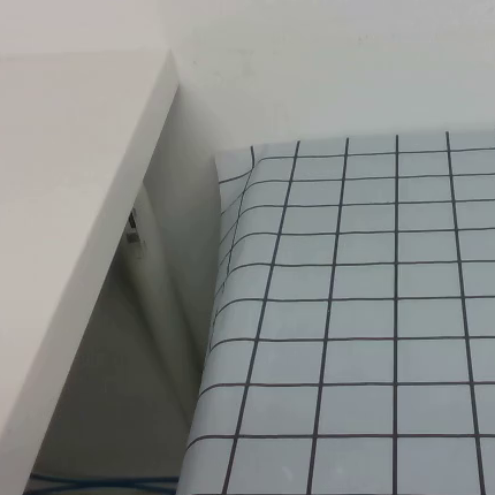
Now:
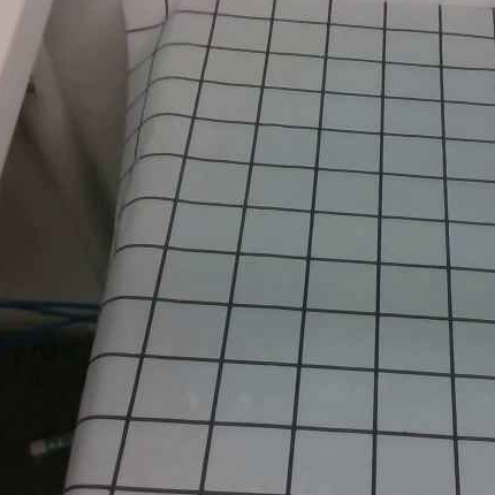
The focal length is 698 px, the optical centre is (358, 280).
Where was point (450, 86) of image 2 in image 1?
out of view
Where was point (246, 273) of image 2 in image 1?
[335, 355]
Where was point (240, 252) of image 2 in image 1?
[327, 338]
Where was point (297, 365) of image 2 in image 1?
[393, 436]
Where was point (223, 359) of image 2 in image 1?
[317, 435]
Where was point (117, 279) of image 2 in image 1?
[212, 371]
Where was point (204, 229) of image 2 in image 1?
[292, 322]
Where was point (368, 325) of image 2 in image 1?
[463, 394]
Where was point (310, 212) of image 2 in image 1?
[393, 299]
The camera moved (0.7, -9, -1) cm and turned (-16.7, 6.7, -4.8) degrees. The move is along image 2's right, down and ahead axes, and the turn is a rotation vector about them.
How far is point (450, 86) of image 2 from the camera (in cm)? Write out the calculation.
In image 1: out of view, so can't triangulate
Estimated depth: about 62.4 cm
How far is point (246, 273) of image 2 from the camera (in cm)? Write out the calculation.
In image 1: (335, 355)
Lens distortion: small
Without the rotation = (335, 355) rotated by (16.7, -6.7, 4.8) degrees = (254, 144)
Shift in y = 144 - 273 = -129 px
Pixels from centre = 144 - 280 = -136 px
Depth = (focal length * move down - pixels from centre * move ahead) / shift = (698 * (-9) - (-136) * (-1)) / (-129) = (-6282 - 136) / (-129) = -6418 / (-129) = 49.8 cm
